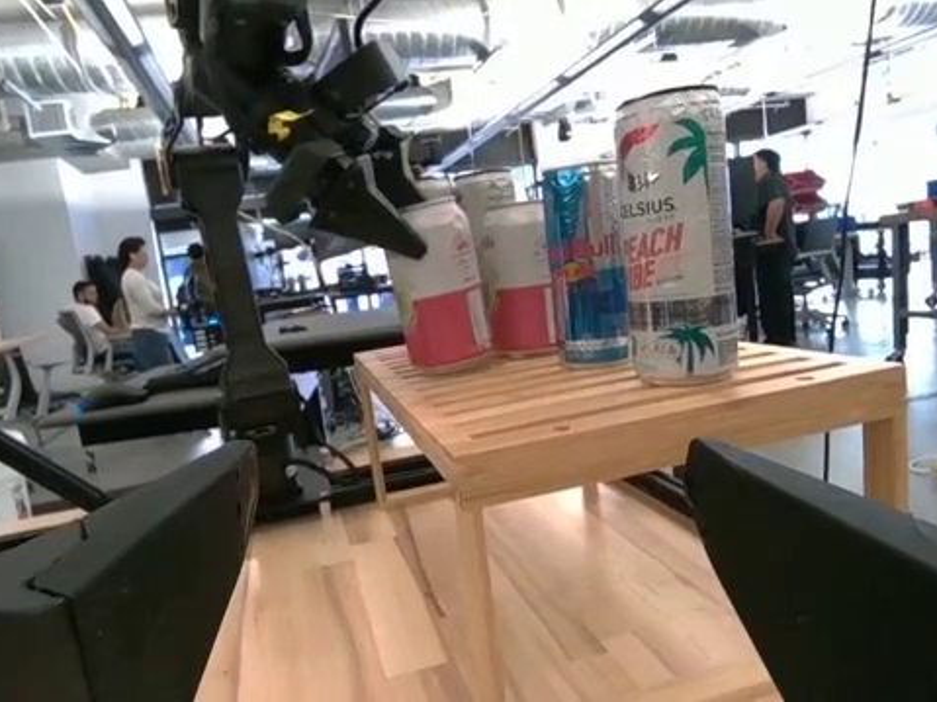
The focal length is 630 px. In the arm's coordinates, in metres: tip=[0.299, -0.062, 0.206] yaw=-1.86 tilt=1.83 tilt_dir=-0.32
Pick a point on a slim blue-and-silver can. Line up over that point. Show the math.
Slim blue-and-silver can: pixel (593, 263)
Spot straight below the gripper: below the image
Gap right in the image ~ 0.109 m
Gap up in the image ~ 0.311 m
Image right, in the arm's axes = (cos(yaw), sin(yaw)) = (cos(-1.86), sin(-1.86)) = (-0.285, -0.958)
Image up, in the arm's axes = (-sin(yaw), cos(yaw)) = (0.958, -0.285)
Move = gap right * image right + gap up * image up = 0.109 * (-0.285, -0.958) + 0.311 * (0.958, -0.285) = (0.267, -0.193) m
Target = tip + move = (0.299, -0.062) + (0.267, -0.193) = (0.566, -0.255) m
Distance to move = sqrt(0.267**2 + (-0.193)**2) = 0.329 m
Already lined up (within 0.02 m)? 0.329 >= 0.02, so no
